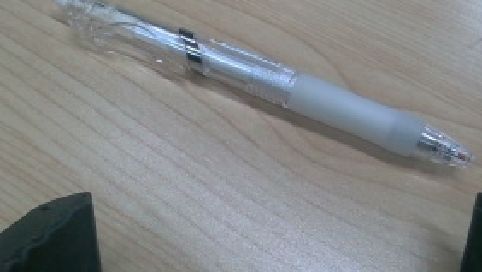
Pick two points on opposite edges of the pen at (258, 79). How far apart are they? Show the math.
Real size: about 14.5 cm
Opposite edges: (63, 10), (472, 155)
Apparent size = sqrt((472 - 63)^2 + (155 - 10)^2) = 434 px
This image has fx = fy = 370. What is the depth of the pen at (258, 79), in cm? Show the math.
Depth = focal length * real size / apparent size = 370 * 14.5 / 434 = 12.4 cm
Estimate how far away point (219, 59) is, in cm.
11.9
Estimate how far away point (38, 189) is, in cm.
10.7
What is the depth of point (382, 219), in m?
0.103
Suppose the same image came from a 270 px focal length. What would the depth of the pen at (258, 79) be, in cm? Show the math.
Depth = focal length * real size / apparent size = 270 * 14.5 / 434 = 9.0 cm
